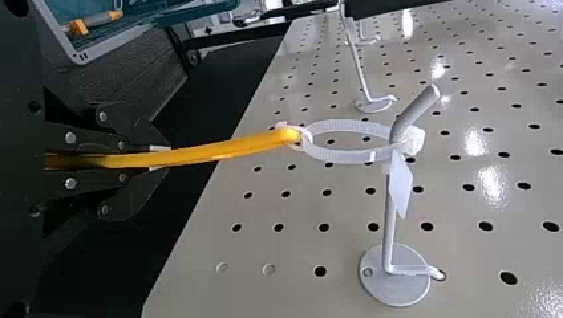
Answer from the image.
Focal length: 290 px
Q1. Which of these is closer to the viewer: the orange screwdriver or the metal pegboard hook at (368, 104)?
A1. The metal pegboard hook is closer.

